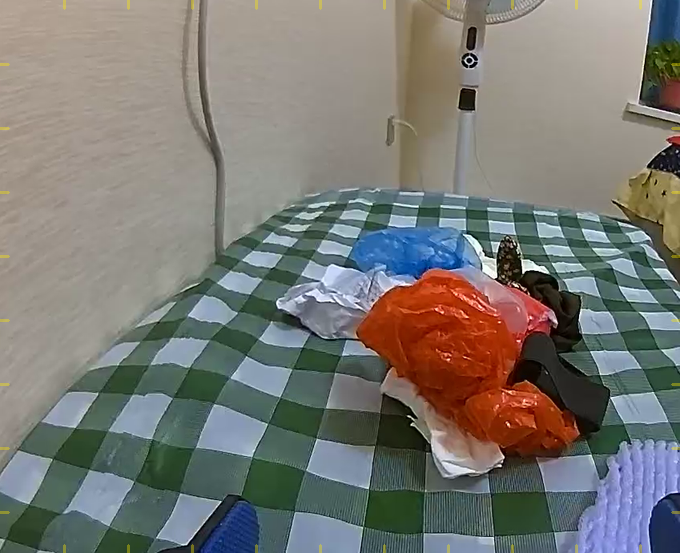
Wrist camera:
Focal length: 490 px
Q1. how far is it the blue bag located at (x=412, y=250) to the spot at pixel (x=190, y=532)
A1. Straight line: 9.5 in.

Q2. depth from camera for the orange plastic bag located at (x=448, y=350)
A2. 8.6 in or so.

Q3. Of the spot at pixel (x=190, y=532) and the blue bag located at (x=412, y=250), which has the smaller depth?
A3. The spot at pixel (x=190, y=532) is the nearer one.

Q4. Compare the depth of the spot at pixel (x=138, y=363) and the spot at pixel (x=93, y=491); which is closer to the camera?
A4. The spot at pixel (x=93, y=491) is nearer.

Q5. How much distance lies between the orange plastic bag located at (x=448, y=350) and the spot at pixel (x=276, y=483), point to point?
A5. Best guess: 4.1 in.

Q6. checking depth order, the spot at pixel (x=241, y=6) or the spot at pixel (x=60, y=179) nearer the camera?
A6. The spot at pixel (x=60, y=179) is nearer.

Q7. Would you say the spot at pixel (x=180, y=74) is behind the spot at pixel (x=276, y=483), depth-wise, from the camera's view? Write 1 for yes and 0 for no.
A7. 1

